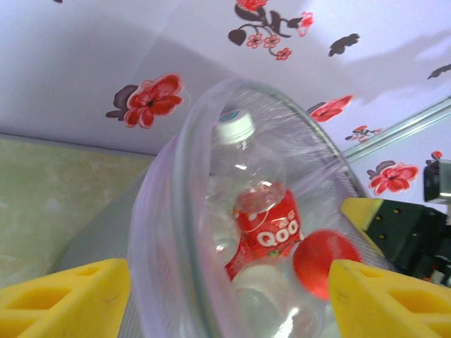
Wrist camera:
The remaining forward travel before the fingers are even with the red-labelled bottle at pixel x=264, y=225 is 12.1cm.
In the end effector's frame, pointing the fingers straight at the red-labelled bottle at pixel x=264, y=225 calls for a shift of 3.1cm right and 9.0cm down.
